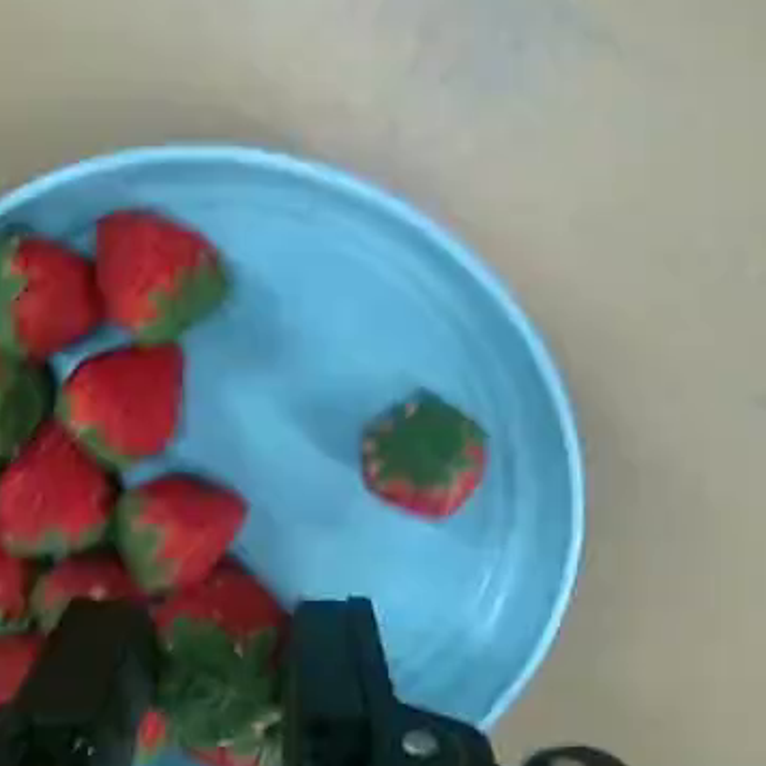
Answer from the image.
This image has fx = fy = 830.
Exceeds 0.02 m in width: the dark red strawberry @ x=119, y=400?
yes
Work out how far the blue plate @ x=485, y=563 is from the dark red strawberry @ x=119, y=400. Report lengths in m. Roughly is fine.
Around 0.12 m, point to point.
